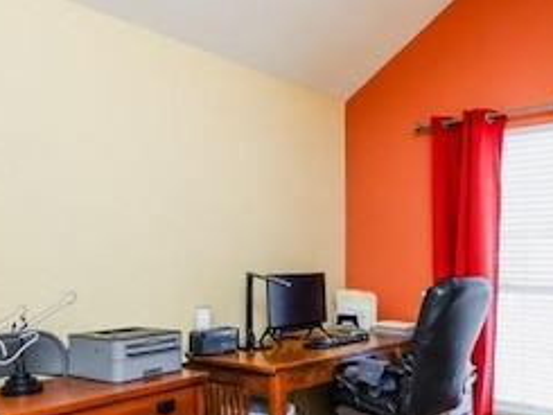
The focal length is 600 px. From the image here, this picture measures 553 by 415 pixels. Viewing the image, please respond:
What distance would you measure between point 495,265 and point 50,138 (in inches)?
91.9

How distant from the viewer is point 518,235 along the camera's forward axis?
10.9ft

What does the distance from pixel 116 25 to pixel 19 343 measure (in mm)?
1461

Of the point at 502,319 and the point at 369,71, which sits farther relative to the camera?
the point at 369,71

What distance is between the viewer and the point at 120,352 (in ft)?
7.73

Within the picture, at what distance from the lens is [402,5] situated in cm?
361

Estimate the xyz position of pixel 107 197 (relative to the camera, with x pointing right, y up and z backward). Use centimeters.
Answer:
(-72, 3, -287)

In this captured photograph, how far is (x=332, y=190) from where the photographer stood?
4067 mm

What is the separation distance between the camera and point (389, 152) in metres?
3.94

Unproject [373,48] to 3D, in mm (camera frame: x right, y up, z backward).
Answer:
(642, 975, -3825)

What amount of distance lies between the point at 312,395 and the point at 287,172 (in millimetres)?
1390

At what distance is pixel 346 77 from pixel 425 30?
577 mm

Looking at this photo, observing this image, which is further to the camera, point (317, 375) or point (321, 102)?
point (321, 102)

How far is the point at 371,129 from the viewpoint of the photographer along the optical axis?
4054 millimetres

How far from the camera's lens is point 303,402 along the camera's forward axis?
3.63 meters

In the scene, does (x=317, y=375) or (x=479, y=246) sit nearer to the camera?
(x=317, y=375)

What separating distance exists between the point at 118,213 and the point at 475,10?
2.38 m

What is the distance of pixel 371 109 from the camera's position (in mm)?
4063

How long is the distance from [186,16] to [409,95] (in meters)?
1.51

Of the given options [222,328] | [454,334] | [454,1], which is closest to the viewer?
[454,334]

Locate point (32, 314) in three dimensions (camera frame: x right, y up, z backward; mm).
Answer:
(-948, -447, -2581)

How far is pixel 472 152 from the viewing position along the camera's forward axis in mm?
3414

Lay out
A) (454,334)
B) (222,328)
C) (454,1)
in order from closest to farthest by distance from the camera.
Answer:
(454,334)
(222,328)
(454,1)
